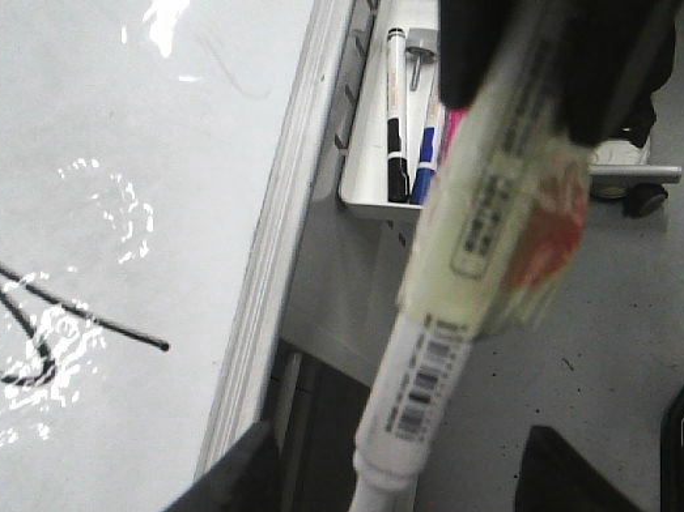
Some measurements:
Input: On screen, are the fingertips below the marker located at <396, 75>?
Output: yes
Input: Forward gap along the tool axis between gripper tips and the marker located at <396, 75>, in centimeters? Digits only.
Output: 41.2
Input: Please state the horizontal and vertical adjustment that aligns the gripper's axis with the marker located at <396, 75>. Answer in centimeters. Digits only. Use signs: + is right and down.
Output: (0.4, -5.1)
